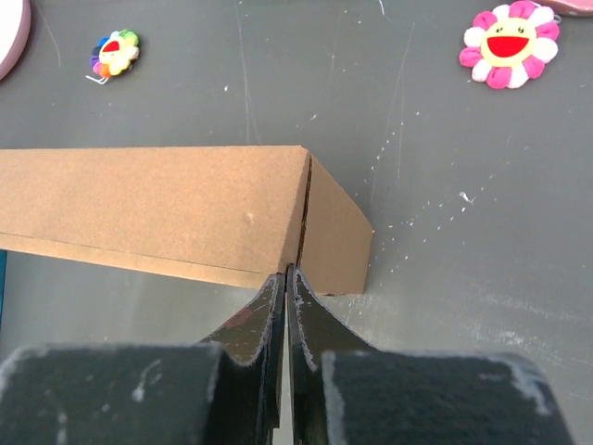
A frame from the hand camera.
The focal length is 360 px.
Q: Using clock directions with 12 straight ahead, is the flower toy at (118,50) nearer 3 o'clock or 9 o'clock for someone in front of the camera facing it?
A: 3 o'clock
Q: If x were measured leftward from the right edge, which of the flower toy and the image centre would have the higher x, the centre or the object?
A: the object
